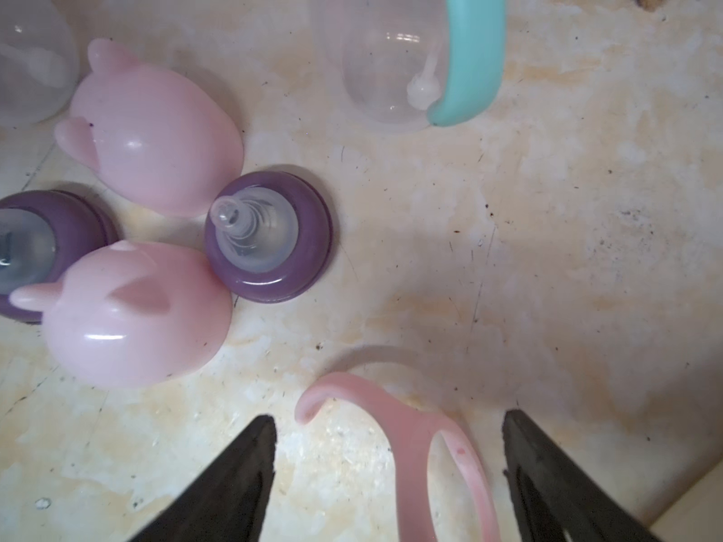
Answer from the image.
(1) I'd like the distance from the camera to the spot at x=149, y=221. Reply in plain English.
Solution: Somewhere near 19cm.
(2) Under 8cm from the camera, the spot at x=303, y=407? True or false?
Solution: false
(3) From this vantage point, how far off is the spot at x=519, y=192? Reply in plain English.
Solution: I'd say 17cm.
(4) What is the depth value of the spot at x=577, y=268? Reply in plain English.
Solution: Approximately 16cm.
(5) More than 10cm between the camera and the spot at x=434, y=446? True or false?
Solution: true
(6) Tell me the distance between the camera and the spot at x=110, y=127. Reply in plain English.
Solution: Roughly 14cm.
